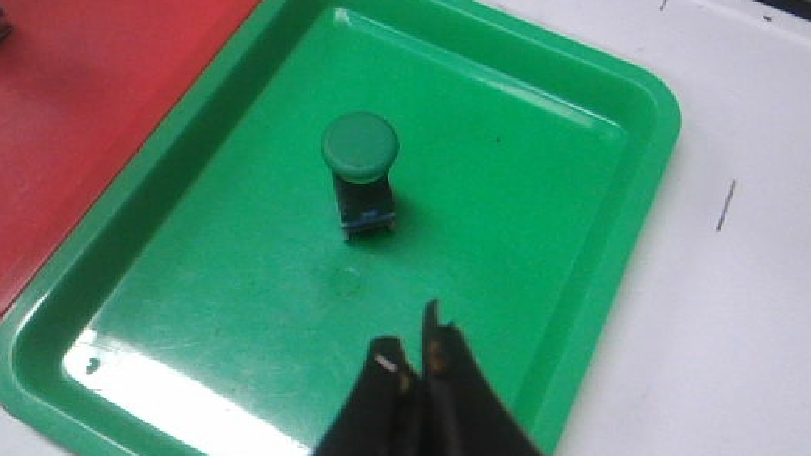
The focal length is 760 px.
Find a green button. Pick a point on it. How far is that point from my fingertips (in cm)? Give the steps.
Where the fingertips would meet: at (424, 394), depth ≈ 11.7 cm
Green button: at (358, 140), depth ≈ 37.0 cm
Forward = object depth - fingertip depth = 37.0 - 11.7 = 25.3 cm
Right of the fingertips ≈ -2.5 cm
Down from the fingertips ≈ -5.3 cm
Total distance = √(forward² + right² + down²) = √(25.3² + (-2.5)² + (-5.3)²) = 26.0 cm
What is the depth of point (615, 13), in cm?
52.4
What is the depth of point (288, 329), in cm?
39.9
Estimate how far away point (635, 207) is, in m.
0.419
